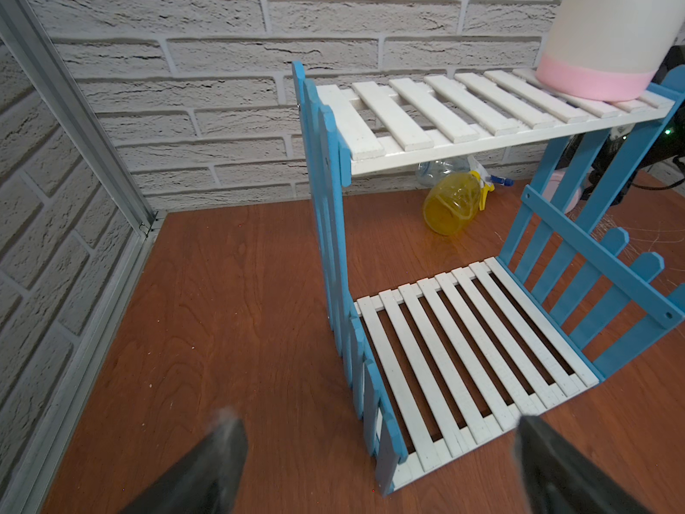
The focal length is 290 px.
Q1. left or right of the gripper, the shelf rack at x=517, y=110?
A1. Right

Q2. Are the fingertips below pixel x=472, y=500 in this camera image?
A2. No

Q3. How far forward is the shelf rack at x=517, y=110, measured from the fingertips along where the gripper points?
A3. 6.4 inches

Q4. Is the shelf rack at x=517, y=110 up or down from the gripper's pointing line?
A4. Up

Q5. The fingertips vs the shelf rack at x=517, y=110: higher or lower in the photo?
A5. Lower

